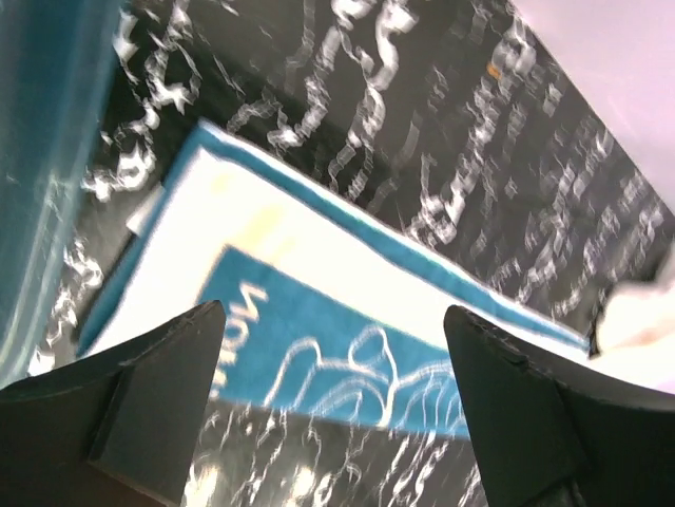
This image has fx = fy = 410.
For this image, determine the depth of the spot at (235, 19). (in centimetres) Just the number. 25.4
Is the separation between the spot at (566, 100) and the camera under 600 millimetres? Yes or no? Yes
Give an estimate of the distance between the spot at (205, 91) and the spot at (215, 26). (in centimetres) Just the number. 3.8
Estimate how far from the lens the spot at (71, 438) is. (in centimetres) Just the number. 6.4
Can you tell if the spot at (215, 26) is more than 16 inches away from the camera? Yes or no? No
